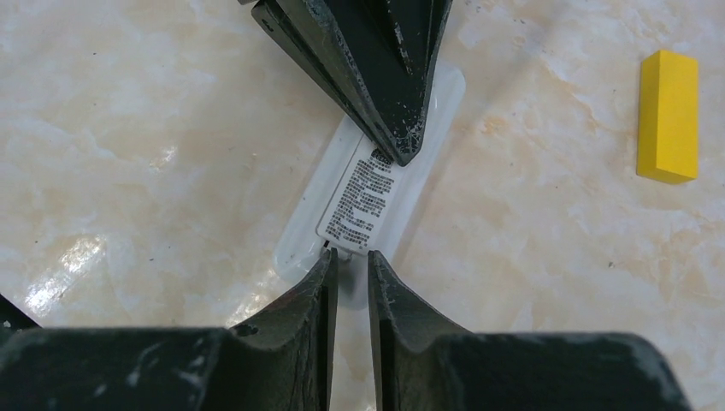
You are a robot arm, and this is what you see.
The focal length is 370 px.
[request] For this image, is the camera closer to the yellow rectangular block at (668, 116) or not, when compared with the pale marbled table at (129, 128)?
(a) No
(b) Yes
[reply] (a) No
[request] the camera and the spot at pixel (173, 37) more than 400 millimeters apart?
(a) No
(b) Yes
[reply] (a) No
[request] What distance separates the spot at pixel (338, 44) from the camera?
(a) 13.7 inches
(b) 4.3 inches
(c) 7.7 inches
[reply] (b) 4.3 inches
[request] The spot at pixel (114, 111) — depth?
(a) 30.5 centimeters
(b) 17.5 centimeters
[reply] (b) 17.5 centimeters
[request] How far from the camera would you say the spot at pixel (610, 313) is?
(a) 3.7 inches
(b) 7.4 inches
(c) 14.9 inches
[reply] (b) 7.4 inches
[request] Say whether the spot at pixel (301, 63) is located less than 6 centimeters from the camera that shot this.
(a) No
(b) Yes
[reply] (a) No
